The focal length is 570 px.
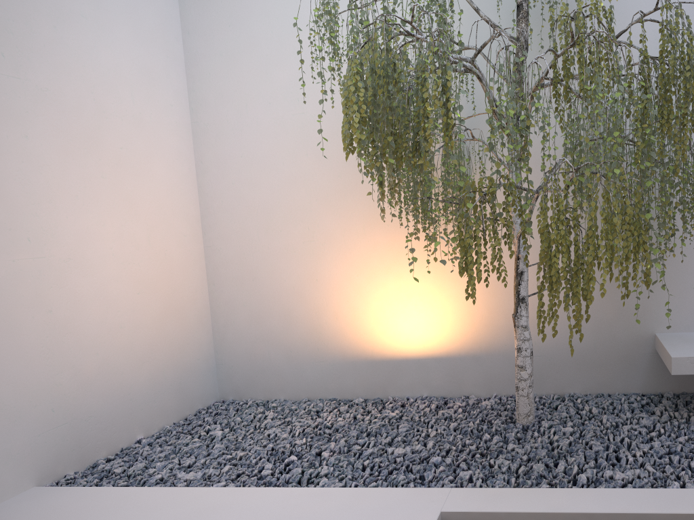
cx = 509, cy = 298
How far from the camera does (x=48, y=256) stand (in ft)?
9.61

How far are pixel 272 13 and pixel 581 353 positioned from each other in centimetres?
316

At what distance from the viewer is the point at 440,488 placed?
2.57 metres

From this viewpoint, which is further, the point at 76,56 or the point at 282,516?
the point at 76,56

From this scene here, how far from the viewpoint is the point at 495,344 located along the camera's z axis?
3.98 metres

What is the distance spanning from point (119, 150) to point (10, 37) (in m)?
0.75

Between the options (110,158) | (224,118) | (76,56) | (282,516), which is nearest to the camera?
(282,516)

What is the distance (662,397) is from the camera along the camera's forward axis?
3.81 meters

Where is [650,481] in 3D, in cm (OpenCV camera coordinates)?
(66, 82, 257)

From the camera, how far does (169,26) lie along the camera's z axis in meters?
3.84

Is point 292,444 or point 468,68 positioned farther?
point 292,444

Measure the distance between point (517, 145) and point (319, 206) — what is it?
6.87ft

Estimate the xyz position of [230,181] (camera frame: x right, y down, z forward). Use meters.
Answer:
(-1.98, -0.84, 4.05)

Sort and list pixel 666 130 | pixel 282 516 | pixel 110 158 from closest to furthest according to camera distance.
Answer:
1. pixel 282 516
2. pixel 666 130
3. pixel 110 158

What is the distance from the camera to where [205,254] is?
4147mm

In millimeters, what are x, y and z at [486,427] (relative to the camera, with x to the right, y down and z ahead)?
(-107, 768, 3387)

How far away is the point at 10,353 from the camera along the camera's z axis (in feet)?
8.93

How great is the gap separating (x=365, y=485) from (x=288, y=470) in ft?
1.71

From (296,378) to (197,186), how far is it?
1563 mm

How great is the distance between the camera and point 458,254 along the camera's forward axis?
12.9 ft

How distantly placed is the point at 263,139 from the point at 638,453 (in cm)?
325

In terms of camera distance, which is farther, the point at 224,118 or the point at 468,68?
the point at 224,118

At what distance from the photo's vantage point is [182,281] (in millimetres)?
3914
